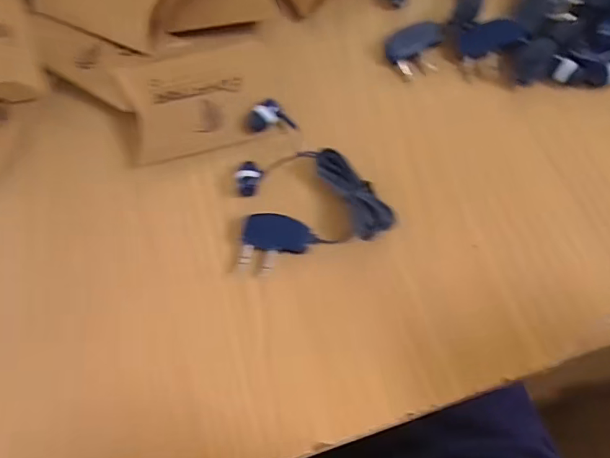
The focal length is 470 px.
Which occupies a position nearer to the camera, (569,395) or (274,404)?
(274,404)

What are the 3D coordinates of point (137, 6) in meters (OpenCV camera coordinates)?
(-0.097, -0.128, 0.270)

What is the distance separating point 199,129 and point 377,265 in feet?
0.397

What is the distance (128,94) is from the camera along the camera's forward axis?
257 millimetres

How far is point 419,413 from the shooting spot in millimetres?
210

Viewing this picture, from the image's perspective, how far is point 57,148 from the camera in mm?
267

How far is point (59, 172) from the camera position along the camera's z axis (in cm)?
26.2

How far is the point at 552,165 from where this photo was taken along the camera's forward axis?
0.818 feet

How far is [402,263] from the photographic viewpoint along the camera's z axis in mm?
234

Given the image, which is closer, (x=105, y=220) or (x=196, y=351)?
(x=196, y=351)

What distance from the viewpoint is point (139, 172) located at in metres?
0.260

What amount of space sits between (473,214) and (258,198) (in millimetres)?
113

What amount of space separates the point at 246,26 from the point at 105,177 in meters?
0.121

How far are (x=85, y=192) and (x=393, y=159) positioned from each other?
0.170 m

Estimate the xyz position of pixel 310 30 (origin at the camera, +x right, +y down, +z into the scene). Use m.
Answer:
(0.004, -0.122, 0.288)

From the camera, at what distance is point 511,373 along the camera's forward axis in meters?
0.211

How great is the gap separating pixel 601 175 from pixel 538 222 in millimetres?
45

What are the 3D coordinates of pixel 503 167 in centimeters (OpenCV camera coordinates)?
(10.6, -3.3, 25.0)

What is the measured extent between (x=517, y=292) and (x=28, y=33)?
0.302 meters

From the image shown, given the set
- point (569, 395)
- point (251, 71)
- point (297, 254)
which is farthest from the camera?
point (569, 395)

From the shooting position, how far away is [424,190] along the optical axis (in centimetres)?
24.9

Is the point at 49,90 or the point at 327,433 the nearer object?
the point at 327,433

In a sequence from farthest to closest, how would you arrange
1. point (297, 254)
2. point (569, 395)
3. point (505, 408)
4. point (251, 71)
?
1. point (569, 395)
2. point (505, 408)
3. point (251, 71)
4. point (297, 254)
